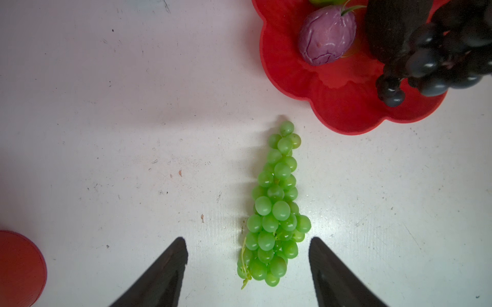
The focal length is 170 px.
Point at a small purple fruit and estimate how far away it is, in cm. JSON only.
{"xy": [326, 37], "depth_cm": 17.9}
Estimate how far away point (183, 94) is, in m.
0.222
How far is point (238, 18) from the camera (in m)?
0.220
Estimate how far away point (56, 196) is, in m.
0.221
